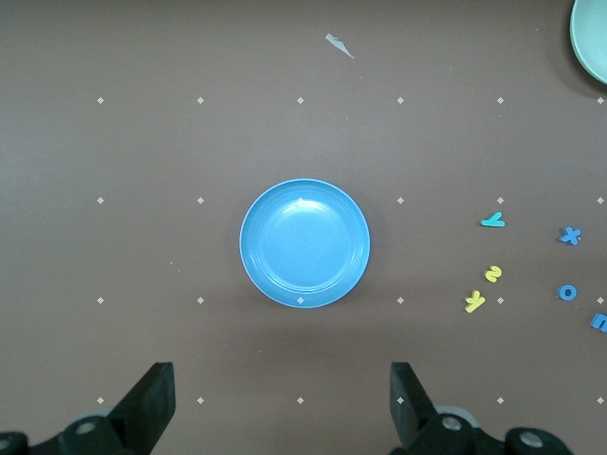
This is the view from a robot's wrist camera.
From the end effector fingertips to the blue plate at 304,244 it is 0.411m.
